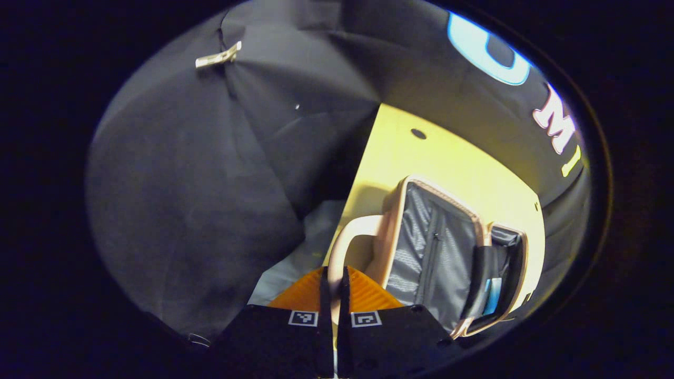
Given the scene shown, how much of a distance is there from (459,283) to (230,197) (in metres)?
0.535

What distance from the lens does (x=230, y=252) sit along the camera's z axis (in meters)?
0.457

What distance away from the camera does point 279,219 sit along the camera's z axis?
1.842 feet

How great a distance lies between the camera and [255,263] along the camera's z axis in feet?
1.978

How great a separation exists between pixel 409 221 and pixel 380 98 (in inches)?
19.75

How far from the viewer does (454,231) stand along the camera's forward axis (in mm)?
229

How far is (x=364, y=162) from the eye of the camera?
1.211 feet

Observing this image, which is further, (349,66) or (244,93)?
(349,66)

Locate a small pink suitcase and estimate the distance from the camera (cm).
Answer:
(476, 218), 24.1 cm

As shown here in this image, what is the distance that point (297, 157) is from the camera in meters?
0.516

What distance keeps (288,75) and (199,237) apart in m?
0.525

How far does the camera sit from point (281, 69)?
0.925 feet

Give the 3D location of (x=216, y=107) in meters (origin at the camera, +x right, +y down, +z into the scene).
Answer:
(-0.236, -0.190, 0.224)

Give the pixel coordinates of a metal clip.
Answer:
(218, 56)

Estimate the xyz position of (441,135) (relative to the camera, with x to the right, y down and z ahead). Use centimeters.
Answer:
(38.2, -23.7, 49.6)

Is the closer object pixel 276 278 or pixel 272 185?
pixel 272 185

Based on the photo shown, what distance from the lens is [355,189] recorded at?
1.079ft

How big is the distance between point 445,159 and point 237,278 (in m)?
0.941

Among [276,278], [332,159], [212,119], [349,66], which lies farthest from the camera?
[276,278]
